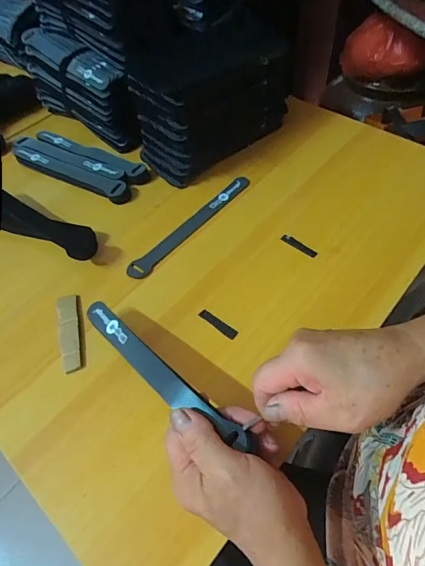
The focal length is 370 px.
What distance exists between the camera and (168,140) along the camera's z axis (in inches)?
17.25

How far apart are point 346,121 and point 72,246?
0.436 metres

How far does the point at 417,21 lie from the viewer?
0.649 meters

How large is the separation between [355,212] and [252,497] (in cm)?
35.7

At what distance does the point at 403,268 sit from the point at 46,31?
0.576 meters

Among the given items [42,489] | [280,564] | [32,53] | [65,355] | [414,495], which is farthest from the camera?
[32,53]

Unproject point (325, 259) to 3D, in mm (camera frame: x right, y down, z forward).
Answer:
(125, -26, 413)

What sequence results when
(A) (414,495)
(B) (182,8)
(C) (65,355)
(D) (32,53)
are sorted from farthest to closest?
(D) (32,53)
(B) (182,8)
(C) (65,355)
(A) (414,495)

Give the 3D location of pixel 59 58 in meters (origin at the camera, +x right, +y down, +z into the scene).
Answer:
(-0.215, -0.314, 0.522)

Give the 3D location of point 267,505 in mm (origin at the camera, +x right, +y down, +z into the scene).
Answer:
(32, 132, 221)

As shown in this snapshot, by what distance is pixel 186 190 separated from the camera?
0.487 m

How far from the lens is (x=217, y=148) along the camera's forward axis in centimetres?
49.0

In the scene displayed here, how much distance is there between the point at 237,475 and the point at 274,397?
5.6cm

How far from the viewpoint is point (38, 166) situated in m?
0.514

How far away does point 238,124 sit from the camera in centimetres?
49.3

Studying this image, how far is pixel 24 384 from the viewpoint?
0.349 meters

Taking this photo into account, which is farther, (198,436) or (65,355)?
(65,355)

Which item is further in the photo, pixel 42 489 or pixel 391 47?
pixel 391 47

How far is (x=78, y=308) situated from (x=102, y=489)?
0.573ft

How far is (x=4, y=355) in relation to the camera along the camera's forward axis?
1.214 feet

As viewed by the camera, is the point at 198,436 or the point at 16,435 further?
the point at 16,435

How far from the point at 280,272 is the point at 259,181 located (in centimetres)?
15.1

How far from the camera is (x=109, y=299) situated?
0.398m
